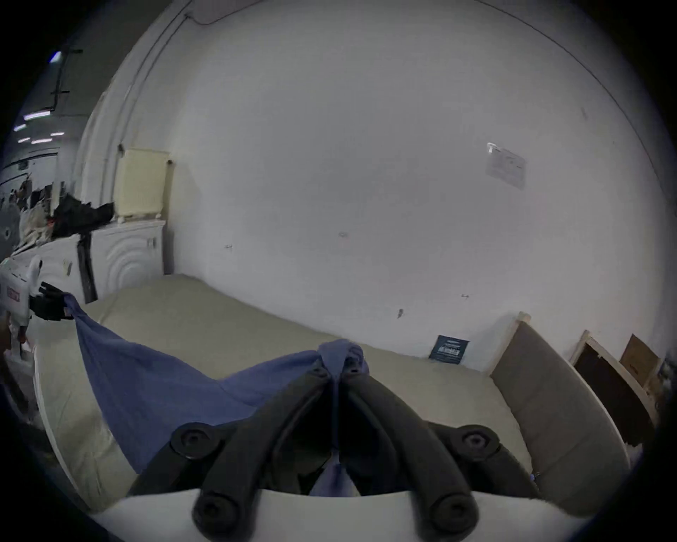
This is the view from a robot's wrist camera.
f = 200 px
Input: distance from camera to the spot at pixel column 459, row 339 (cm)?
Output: 83.9 cm or so.
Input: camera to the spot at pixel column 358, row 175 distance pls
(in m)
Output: About 0.791 m.
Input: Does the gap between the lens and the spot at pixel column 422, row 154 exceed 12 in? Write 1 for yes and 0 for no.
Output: 1
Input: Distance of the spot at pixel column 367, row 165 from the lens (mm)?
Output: Depth: 771 mm.
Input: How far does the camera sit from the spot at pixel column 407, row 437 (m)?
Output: Maybe 0.046 m.
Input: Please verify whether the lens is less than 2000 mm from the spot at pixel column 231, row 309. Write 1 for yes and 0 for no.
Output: 1
